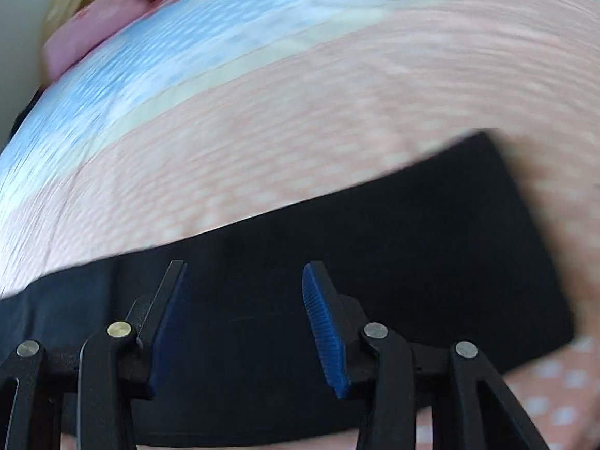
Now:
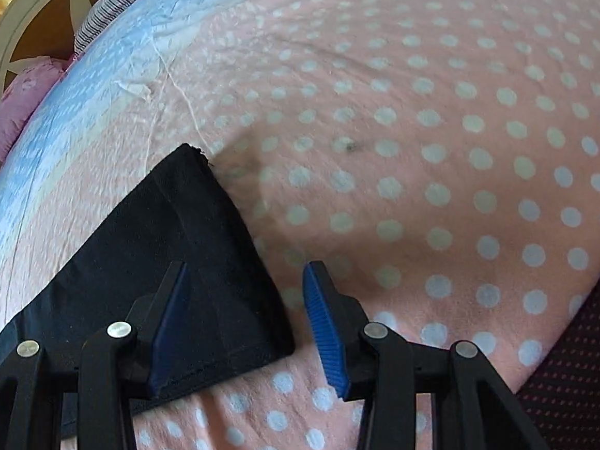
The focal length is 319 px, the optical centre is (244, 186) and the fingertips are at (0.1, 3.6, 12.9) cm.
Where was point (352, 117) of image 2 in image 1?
[599, 166]
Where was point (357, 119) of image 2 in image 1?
out of view
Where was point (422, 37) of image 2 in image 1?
out of view
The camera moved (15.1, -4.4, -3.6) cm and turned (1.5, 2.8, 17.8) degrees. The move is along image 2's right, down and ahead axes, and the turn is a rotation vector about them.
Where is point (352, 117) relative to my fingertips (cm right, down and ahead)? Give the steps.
In image 1: (599, 166)
Lens distortion: too large to triangulate
Depth ≈ 14.7 cm
Right of the camera ≈ 5.3 cm
Down from the camera ≈ -3.4 cm
Offset = (right, down, depth) − fingertips = (5.3, -3.4, 14.7) − (0.1, 3.6, 12.9) = (5.2, -7.0, 1.8) cm
Between the fingers? no
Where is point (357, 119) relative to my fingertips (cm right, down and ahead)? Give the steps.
In image 1: out of view, so can't triangulate
Depth ≈ 14.5 cm
Right of the camera ≈ 5.5 cm
Down from the camera ≈ -3.2 cm
Offset = (right, down, depth) − fingertips = (5.5, -3.2, 14.5) − (0.1, 3.6, 12.9) = (5.4, -6.8, 1.6) cm
Between the fingers? no
